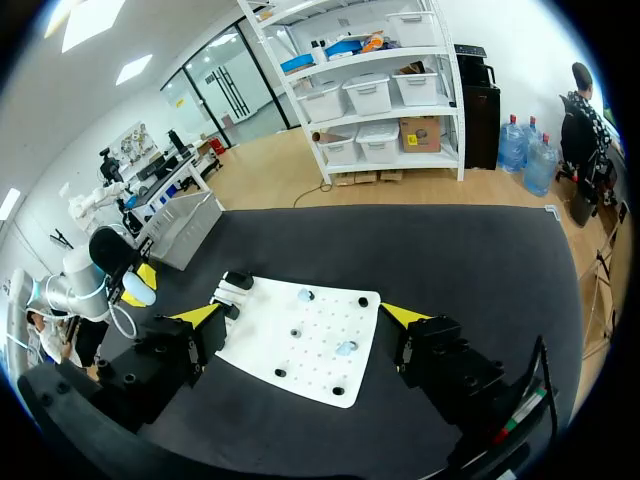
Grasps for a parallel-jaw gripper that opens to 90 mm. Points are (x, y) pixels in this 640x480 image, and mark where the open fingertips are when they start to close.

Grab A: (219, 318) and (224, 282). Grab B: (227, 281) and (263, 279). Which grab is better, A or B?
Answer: B

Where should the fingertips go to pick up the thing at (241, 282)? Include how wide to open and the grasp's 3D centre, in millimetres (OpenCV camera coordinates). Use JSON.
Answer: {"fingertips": [[242, 302], [243, 267]], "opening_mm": 79, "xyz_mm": [-116, 90, 358]}

